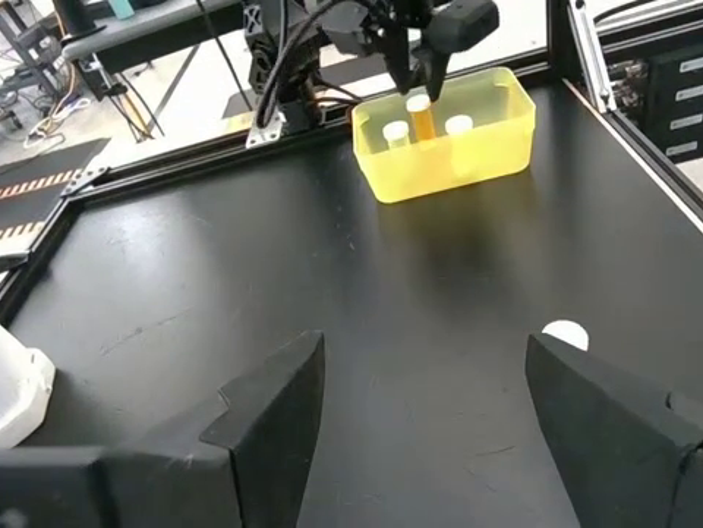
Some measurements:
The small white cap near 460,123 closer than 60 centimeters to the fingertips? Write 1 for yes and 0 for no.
1
